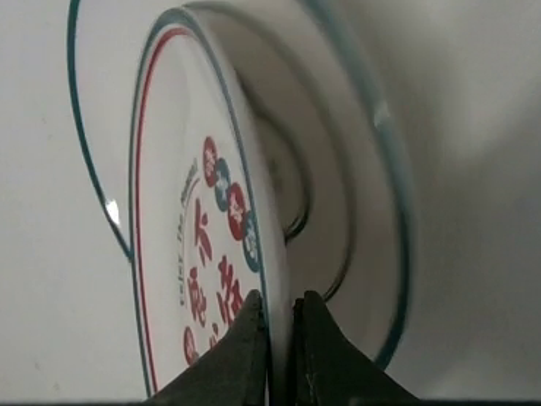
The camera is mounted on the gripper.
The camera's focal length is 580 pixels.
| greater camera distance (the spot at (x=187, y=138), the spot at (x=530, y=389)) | spot at (x=187, y=138) |
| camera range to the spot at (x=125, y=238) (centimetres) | 29 |
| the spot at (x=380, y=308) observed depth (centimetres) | 19 |
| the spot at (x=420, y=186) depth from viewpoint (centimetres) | 17 |
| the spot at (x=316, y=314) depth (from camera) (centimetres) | 12 |
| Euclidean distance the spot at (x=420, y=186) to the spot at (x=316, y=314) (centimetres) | 7 |
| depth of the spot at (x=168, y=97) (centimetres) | 21 |
